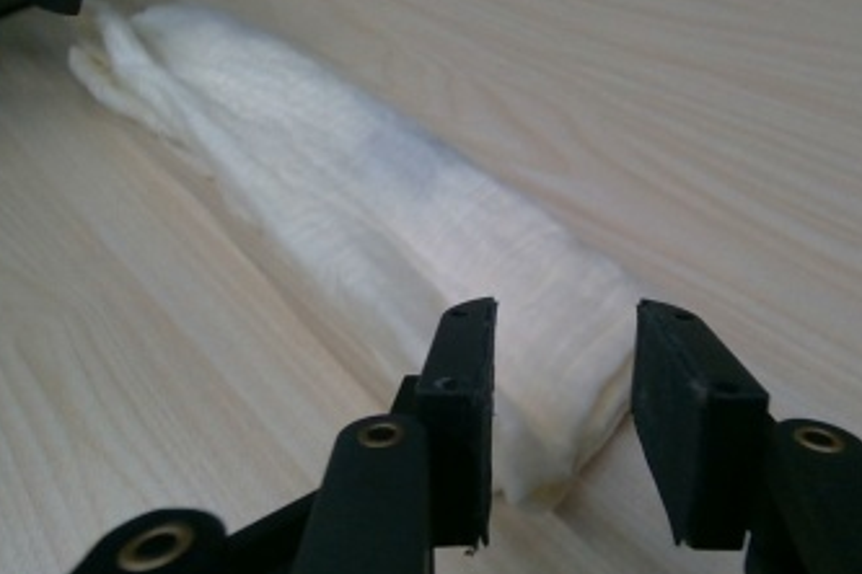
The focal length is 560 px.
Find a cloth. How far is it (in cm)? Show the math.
Pixel: (389, 210)
Opposite edges: (293, 290), (425, 133)
Size in pixels = sqrt((425 - 293)**2 + (290 - 133)**2) = 205 px
True size ~ 7.1 cm
Distance from the camera = focal length * true size / size in pixels = 560 * 7.1 / 205 = 19.4 cm
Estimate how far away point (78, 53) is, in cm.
26.2
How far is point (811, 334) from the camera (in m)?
0.158
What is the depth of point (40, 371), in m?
0.175
